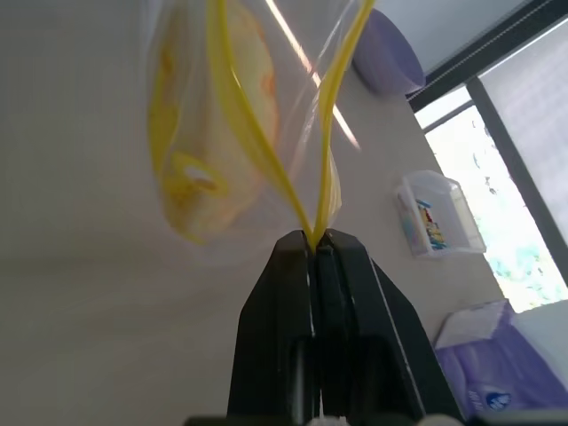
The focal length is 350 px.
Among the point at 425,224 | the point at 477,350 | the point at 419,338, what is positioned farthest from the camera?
the point at 425,224

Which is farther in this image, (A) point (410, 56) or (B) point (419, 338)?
(A) point (410, 56)

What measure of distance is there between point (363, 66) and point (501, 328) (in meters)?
0.369

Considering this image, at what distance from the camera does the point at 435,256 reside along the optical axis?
406mm

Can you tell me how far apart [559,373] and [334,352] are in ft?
1.217

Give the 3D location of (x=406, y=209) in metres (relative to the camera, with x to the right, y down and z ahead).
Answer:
(0.154, -0.005, 0.426)

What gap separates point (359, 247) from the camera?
7.9cm

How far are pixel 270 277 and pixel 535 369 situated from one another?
358mm

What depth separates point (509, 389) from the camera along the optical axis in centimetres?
30.5

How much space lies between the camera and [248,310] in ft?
0.226

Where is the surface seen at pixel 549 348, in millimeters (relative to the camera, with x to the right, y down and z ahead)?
(249, 124, 318)

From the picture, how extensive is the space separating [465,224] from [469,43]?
0.492 metres

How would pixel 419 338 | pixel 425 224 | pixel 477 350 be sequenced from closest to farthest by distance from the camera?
pixel 419 338, pixel 477 350, pixel 425 224

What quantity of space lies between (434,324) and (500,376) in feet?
0.260

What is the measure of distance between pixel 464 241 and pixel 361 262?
431mm

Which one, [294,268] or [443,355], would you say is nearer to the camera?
[294,268]

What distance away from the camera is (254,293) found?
0.236ft

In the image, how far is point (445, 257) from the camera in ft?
1.492

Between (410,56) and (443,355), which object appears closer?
(443,355)

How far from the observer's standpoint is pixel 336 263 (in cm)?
7.6

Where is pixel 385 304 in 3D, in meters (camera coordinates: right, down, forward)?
(0.020, 0.017, 0.066)

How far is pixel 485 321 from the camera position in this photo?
35.5 cm

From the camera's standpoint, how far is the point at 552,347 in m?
0.316
